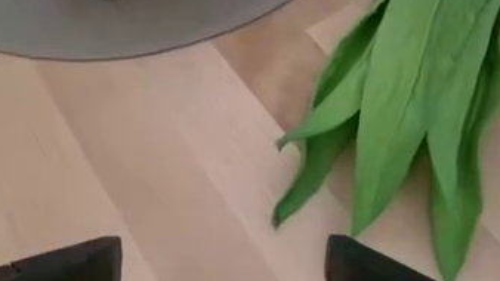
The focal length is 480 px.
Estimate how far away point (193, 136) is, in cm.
25.3
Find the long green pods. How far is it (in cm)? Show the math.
Pixel: (417, 73)
Opposite edges: (325, 67), (498, 99)
Apparent size = √((498 − 325)² + (99 − 67)²) = 176 px
True size ≈ 8.0 cm
Depth = focal length × true size ÷ apparent size = 480 × 8.0 ÷ 176 = 21.8 cm
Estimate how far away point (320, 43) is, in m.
0.27
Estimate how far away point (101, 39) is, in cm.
28.1
